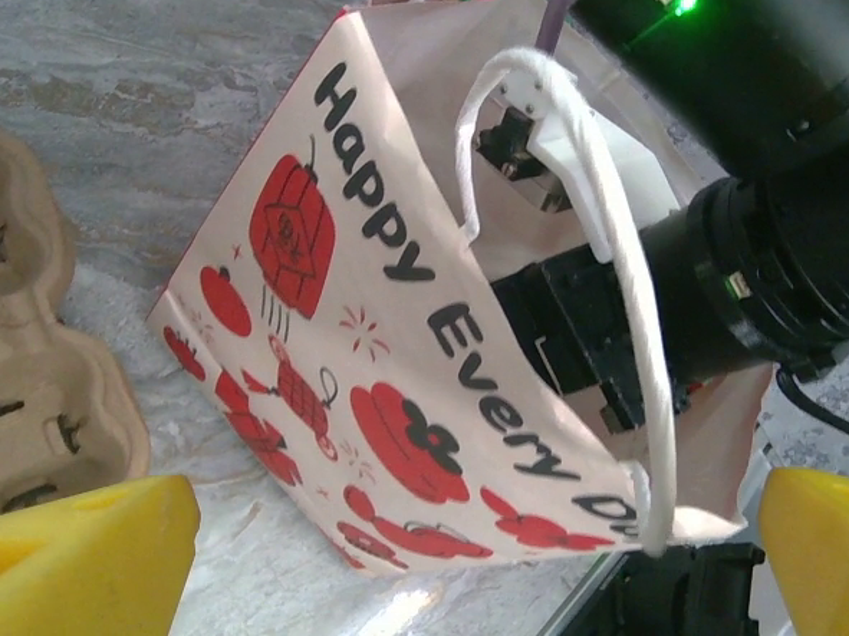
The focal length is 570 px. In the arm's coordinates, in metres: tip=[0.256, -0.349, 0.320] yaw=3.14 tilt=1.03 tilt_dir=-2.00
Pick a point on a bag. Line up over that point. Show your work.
Bag: at (326, 306)
Where the gripper would land: (177, 543)
Offset right in the image ≈ 0.002 m
Offset up in the image ≈ 0.071 m
Image right, in the arm's axes = (cos(yaw), sin(yaw)) = (cos(3.14), sin(3.14)) = (-1.000, 0.002)
Image up, in the arm's axes = (-sin(yaw), cos(yaw)) = (-0.002, -1.000)
Move = offset right * image right + offset up * image up = 0.002 * (-1.000, 0.002) + 0.071 * (-0.002, -1.000) = (-0.002, -0.071) m
Target = tip + move = (0.256, -0.349) + (-0.002, -0.071) = (0.254, -0.420) m
Distance to move = sqrt((-0.002)^2 + (-0.071)^2) = 0.071 m
Lined up before the move (within 0.02 m)? 0.071 >= 0.02, so no
